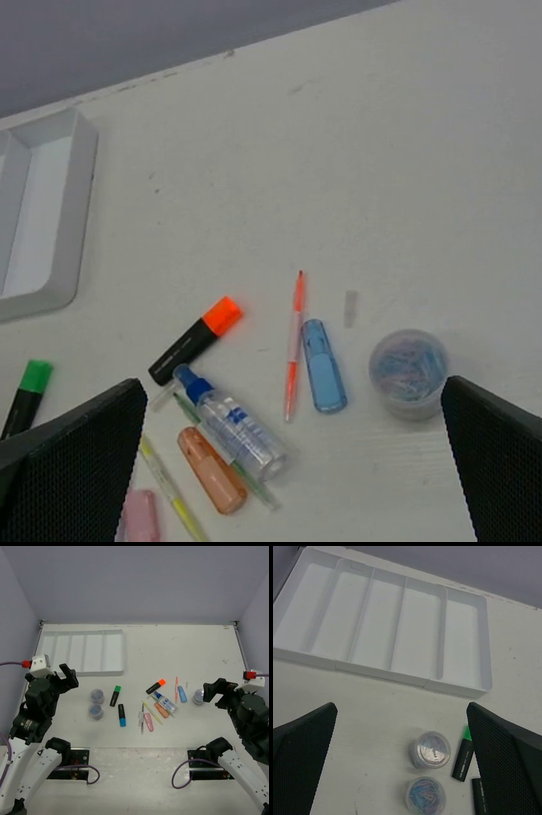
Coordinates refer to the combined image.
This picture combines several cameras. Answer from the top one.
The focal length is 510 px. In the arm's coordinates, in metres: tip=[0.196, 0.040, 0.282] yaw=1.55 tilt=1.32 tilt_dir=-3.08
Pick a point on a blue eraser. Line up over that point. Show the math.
Blue eraser: pixel (323, 368)
Spot straight below the gripper: (407, 483)
Gap right in the picture ≈ -0.061 m
Gap up in the picture ≈ 0.095 m
Picture right, in the arm's axes = (cos(yaw), sin(yaw)) = (cos(1.55), sin(1.55)) = (0.021, 1.000)
Picture up, in the arm's axes = (-sin(yaw), cos(yaw)) = (-1.000, 0.021)
Move = gap right × picture right + gap up × picture up = -0.061 × (0.021, 1.000) + 0.095 × (-1.000, 0.021) = (-0.096, -0.059) m
New position = tip + move = (0.196, 0.040) + (-0.096, -0.059) = (0.100, -0.019) m
Distance to move = √((-0.096)² + (-0.059)²) = 0.113 m
Lined up already (within 0.02 m)? 0.113 ≥ 0.02, so no
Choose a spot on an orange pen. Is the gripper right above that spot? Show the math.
Orange pen: pixel (295, 330)
Spot straight below the gripper: (407, 483)
Gap right in the picture ≈ -0.089 m
Gap up in the picture ≈ 0.136 m
Picture right, in the arm's axes = (cos(yaw), sin(yaw)) = (cos(1.55), sin(1.55)) = (0.021, 1.000)
Picture up, in the arm's axes = (-sin(yaw), cos(yaw)) = (-1.000, 0.021)
Move = gap right × picture right + gap up × picture up = -0.089 × (0.021, 1.000) + 0.136 × (-1.000, 0.021) = (-0.138, -0.086) m
New position = tip + move = (0.196, 0.040) + (-0.138, -0.086) = (0.058, -0.046) m
Distance to move = √((-0.138)² + (-0.086)²) = 0.163 m
Lined up (within 0.02 m)? 0.163 ≥ 0.02, so no
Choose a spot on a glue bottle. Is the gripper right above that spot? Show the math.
Glue bottle: pixel (233, 423)
Spot straight below the gripper: (407, 483)
Gap right in the picture ≈ -0.136 m
Gap up in the picture ≈ 0.049 m
Picture right, in the arm's axes = (cos(yaw), sin(yaw)) = (cos(1.55), sin(1.55)) = (0.021, 1.000)
Picture up, in the arm's axes = (-sin(yaw), cos(yaw)) = (-1.000, 0.021)
Move = gap right × picture right + gap up × picture up = -0.136 × (0.021, 1.000) + 0.049 × (-1.000, 0.021) = (-0.052, -0.135) m
New position = tip + move = (0.196, 0.040) + (-0.052, -0.135) = (0.144, -0.095) m
Distance to move = √((-0.052)² + (-0.135)²) = 0.145 m
Lined up (within 0.02 m)? 0.145 ≥ 0.02, so no
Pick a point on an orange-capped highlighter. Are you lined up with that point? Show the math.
Orange-capped highlighter: pixel (195, 338)
Spot straight below the gripper: (407, 483)
Gap right in the picture ≈ -0.184 m
Gap up in the picture ≈ 0.135 m
Picture right, in the arm's axes = (cos(yaw), sin(yaw)) = (cos(1.55), sin(1.55)) = (0.021, 1.000)
Picture up, in the arm's axes = (-sin(yaw), cos(yaw)) = (-1.000, 0.021)
Move = gap right × picture right + gap up × picture up = -0.184 × (0.021, 1.000) + 0.135 × (-1.000, 0.021) = (-0.139, -0.181) m
New position = tip + move = (0.196, 0.040) + (-0.139, -0.181) = (0.057, -0.141) m
Distance to move = √((-0.139)² + (-0.181)²) = 0.228 m
Lined up (within 0.02 m)? 0.228 ≥ 0.02, so no
